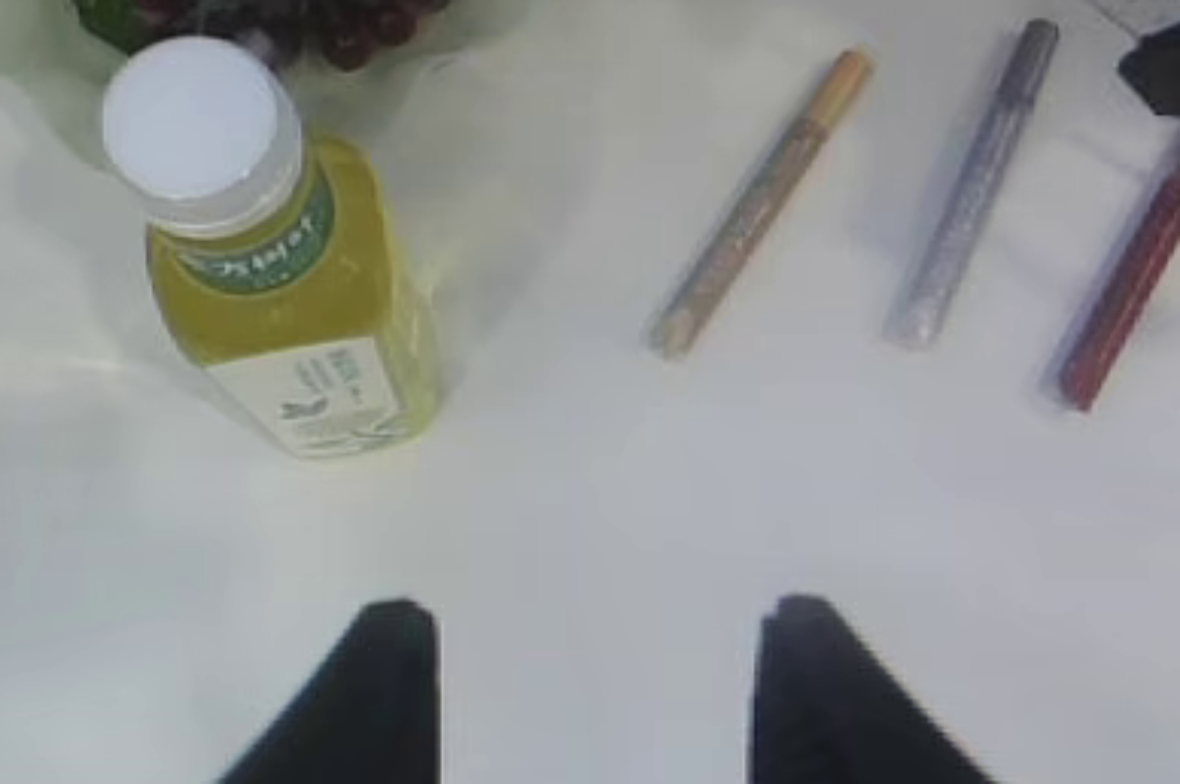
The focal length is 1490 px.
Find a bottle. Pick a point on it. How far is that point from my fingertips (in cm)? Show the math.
Where the fingertips would meet: at (594, 703), depth ≈ 12.0 cm
Bottle: at (284, 296), depth ≈ 36.2 cm
Forward = object depth - fingertip depth = 36.2 - 12.0 = 24.2 cm
Right of the fingertips ≈ -7.0 cm
Down from the fingertips ≈ -3.5 cm
Total distance = √(forward² + right² + down²) = √(24.2² + (-7.0)² + (-3.5)²) = 25.4 cm
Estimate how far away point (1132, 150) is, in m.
0.53
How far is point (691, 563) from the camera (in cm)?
48.4
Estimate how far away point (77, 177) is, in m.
0.53
